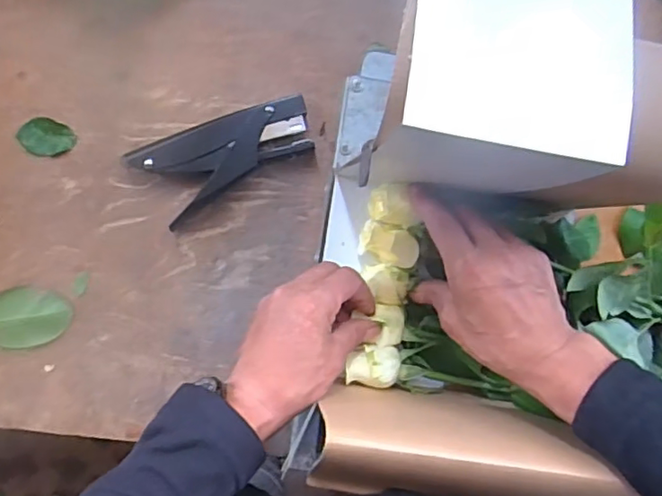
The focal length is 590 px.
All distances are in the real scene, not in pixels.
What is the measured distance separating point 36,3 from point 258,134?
8.60 inches

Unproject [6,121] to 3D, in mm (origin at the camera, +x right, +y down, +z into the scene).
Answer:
(-272, -106, 490)

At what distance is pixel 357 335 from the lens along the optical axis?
1.498 ft

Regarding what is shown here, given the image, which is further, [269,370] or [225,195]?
[225,195]

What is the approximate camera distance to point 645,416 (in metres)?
0.355

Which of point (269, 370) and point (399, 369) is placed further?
point (399, 369)

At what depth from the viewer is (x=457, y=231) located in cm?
41.9

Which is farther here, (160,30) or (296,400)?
(160,30)

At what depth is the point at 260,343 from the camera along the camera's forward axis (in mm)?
416

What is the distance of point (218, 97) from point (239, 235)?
0.121 metres

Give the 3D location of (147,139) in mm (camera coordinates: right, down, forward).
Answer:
(-157, -93, 503)

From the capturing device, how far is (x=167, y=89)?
0.504 meters

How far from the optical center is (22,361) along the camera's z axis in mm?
505

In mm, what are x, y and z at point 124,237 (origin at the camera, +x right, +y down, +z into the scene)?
(-179, -9, 507)

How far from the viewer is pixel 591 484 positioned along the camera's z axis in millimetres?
370

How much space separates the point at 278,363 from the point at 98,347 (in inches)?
7.96

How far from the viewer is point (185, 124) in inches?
19.89

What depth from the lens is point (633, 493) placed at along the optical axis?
1.225 ft

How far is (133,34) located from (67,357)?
285mm

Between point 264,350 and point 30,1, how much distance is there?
0.357 m

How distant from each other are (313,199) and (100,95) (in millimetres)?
203
